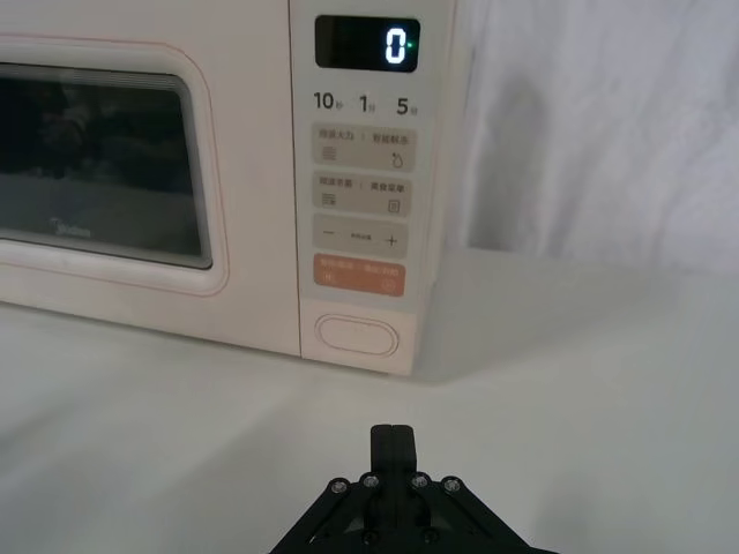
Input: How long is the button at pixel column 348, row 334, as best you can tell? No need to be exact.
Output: ~6cm.
